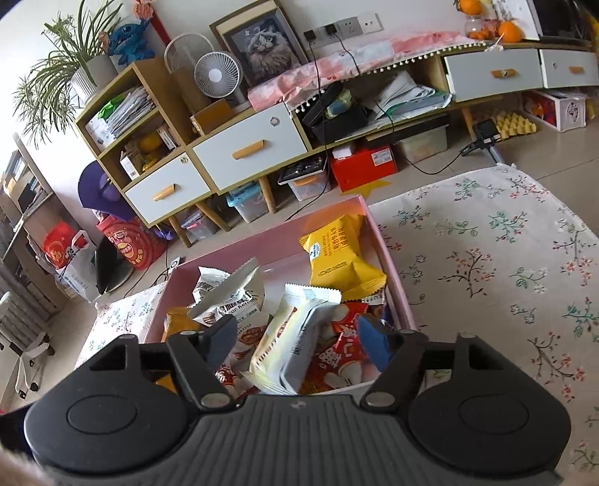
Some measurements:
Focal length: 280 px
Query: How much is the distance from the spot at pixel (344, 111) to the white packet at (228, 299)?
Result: around 77.0 cm
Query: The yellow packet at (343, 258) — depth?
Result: around 21.9 cm
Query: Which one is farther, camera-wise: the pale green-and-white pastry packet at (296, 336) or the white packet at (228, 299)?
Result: the white packet
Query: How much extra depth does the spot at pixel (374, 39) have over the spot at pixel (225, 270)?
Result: around 49.1 cm
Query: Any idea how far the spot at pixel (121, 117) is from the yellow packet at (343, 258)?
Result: around 101.3 cm
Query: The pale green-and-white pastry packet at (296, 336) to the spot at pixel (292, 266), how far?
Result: around 14.1 cm
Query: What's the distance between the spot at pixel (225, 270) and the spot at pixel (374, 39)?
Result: around 108.9 cm
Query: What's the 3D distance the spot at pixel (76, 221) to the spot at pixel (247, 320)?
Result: around 187.7 cm
